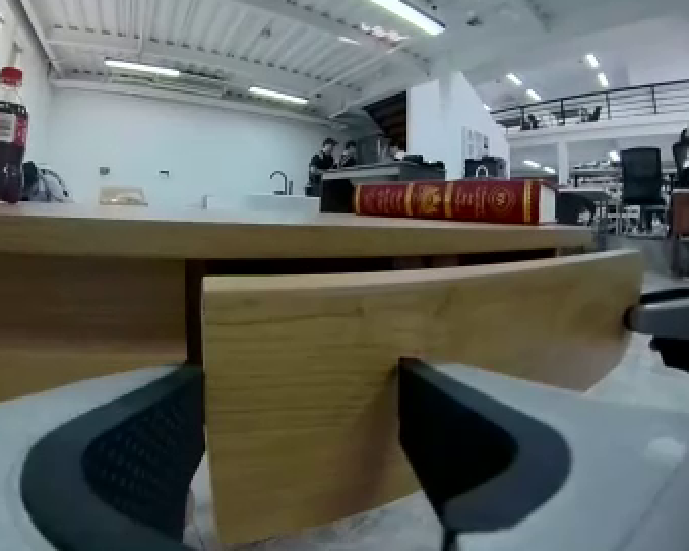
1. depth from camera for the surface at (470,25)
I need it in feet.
8.5 ft.
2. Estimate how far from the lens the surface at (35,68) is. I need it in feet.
8.1 ft.
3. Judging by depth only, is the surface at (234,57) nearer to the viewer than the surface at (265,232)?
No.
